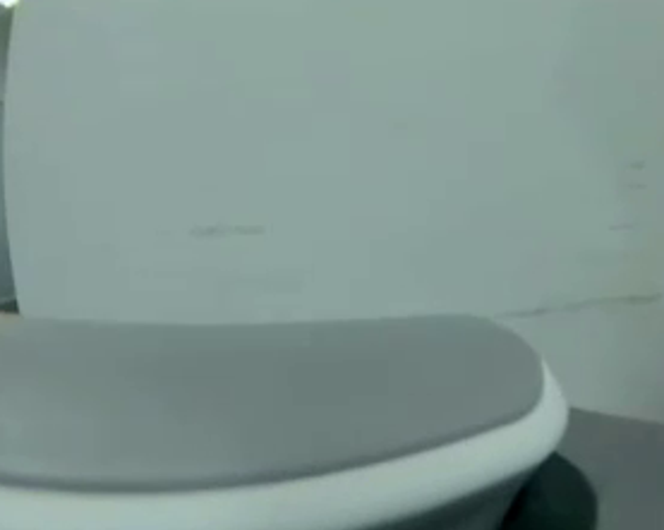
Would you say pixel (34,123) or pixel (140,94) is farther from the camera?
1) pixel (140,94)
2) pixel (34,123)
2) pixel (34,123)
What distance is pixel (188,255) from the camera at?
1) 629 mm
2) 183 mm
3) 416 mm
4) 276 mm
1) 629 mm
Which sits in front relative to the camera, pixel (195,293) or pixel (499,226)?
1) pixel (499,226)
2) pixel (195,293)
1) pixel (499,226)
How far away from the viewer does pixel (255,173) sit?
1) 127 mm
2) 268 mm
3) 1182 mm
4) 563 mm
4) 563 mm
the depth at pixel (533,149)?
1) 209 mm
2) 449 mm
2) 449 mm
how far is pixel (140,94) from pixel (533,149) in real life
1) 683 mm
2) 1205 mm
1) 683 mm
